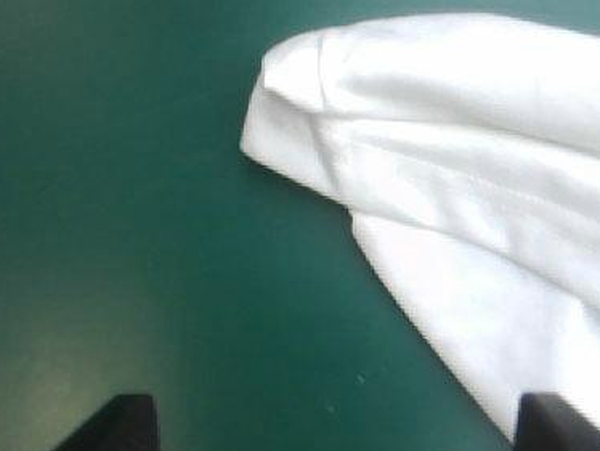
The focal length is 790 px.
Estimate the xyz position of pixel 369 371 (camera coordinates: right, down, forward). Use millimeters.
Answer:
(22, 47, 252)

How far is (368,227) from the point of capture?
0.255 metres

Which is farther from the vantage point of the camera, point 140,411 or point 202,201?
point 202,201

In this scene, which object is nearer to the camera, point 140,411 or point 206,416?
point 140,411

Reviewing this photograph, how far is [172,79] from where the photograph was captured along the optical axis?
0.878ft

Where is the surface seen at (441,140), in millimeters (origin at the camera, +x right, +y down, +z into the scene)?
(46, -27, 254)

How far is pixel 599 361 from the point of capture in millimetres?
243

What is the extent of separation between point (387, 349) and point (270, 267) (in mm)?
46

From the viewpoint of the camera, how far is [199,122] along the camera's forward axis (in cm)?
26.5

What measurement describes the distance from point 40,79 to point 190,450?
133 millimetres

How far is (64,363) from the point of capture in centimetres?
26.3

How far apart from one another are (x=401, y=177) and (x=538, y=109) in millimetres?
48

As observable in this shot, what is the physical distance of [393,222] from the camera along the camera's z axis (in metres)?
0.254

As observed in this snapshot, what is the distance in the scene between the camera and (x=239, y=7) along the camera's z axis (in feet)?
0.877

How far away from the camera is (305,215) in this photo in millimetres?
258

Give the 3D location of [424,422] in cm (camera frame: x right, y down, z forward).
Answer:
(3.9, 6.3, 24.9)

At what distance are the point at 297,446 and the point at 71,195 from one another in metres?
0.112

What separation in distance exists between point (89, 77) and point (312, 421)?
0.136 metres

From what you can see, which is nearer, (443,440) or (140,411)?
(140,411)

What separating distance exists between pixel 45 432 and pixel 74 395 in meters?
0.015

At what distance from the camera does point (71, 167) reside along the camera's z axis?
0.883ft
